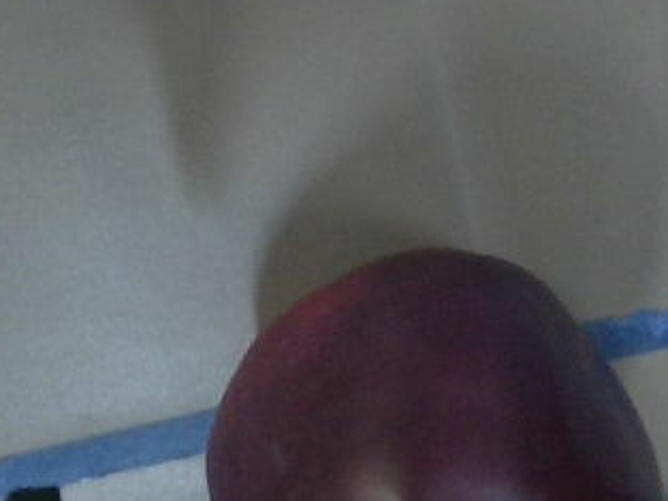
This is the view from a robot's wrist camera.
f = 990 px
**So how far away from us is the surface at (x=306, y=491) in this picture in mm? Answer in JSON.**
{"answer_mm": 145}

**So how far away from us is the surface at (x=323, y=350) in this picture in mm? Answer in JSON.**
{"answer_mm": 161}

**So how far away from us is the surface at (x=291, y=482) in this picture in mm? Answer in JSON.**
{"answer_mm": 148}

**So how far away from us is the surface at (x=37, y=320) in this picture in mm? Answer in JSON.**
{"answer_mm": 202}

